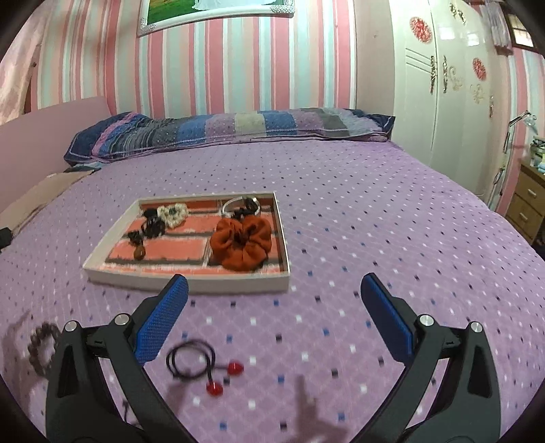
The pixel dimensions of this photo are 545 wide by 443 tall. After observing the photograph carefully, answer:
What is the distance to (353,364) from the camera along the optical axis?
0.540ft

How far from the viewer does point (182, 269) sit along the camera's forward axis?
0.969ft

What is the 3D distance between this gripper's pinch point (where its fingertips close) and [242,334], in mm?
125

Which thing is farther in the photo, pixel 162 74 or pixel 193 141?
pixel 162 74

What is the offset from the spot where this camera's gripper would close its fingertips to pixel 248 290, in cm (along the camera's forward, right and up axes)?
(12.3, -3.0, -5.6)

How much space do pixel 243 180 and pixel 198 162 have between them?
0.312m

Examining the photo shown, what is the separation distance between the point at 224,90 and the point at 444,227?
1700mm

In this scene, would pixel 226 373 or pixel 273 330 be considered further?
pixel 273 330

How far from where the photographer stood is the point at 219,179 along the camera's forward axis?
602 mm

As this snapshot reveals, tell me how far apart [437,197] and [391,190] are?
0.541ft

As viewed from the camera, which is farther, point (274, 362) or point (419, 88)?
point (419, 88)

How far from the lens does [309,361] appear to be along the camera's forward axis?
174 mm

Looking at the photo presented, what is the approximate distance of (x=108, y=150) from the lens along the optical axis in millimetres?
985

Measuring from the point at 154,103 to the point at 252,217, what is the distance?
5.882 ft

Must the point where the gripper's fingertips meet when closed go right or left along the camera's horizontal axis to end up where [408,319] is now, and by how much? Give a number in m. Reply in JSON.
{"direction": "right", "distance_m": 0.054}

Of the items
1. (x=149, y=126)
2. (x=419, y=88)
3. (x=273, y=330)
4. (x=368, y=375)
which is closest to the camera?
(x=368, y=375)

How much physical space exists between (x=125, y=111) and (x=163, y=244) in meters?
1.864

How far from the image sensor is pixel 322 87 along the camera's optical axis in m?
1.481

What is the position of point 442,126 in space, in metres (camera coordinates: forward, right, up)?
(1.056, 1.254, 0.666)

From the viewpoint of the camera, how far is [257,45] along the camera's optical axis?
126.5 centimetres

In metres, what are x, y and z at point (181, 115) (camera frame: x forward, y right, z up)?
(1.519, -0.771, 0.857)

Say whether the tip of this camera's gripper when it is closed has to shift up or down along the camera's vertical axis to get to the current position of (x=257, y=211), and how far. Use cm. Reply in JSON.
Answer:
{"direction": "up", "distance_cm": 4.6}

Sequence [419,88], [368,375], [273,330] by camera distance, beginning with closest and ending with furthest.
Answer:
1. [368,375]
2. [273,330]
3. [419,88]

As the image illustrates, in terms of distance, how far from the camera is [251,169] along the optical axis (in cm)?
67.0

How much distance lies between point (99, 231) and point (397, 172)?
924 mm

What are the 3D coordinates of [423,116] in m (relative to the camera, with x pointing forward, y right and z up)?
(1.039, 1.030, 0.682)

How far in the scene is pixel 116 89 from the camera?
1.274 meters
